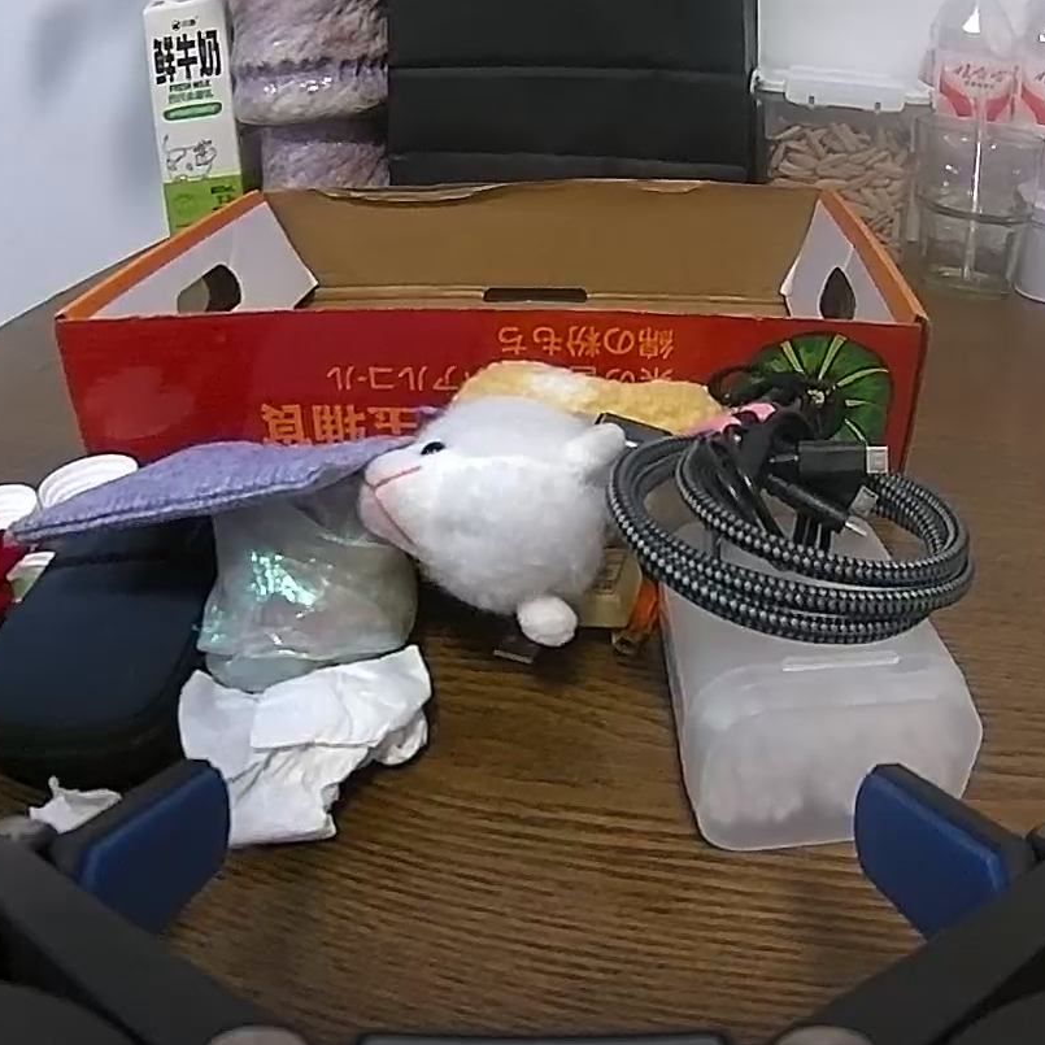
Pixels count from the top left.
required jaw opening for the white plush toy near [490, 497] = 0.061 m
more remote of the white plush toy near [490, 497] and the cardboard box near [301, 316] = the cardboard box
